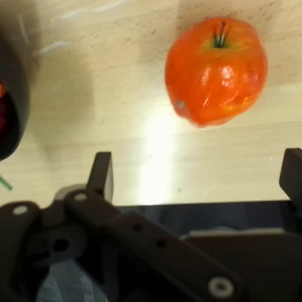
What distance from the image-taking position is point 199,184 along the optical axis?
0.40 meters

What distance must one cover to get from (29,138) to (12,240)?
342mm

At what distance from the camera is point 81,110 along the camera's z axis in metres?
0.36

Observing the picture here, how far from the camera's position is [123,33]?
287mm

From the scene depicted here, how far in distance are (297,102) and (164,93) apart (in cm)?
13.0

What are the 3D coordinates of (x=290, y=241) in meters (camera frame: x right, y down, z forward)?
(0.041, 0.026, 0.089)

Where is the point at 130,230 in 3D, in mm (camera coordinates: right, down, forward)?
(-6, 22, 86)

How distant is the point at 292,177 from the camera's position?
146 millimetres

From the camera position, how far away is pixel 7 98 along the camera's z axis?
1.088 feet

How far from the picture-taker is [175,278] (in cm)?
6.9

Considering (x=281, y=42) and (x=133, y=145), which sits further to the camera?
(x=133, y=145)

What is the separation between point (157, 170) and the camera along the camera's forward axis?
15.49 inches

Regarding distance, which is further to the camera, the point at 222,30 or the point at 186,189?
the point at 186,189

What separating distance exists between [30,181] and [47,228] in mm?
396

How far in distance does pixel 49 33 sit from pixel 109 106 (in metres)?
0.09

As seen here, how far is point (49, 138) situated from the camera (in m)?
0.40

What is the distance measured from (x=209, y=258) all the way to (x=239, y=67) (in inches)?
7.05

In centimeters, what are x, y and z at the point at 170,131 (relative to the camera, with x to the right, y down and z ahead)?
(2.2, -2.2, 35.0)

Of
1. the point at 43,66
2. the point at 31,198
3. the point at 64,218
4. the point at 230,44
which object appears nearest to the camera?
the point at 64,218

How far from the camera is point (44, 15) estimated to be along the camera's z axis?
29.2cm

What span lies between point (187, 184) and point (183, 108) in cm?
17.4

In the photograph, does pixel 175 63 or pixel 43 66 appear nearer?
pixel 175 63

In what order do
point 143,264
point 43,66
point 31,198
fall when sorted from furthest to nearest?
point 31,198 → point 43,66 → point 143,264
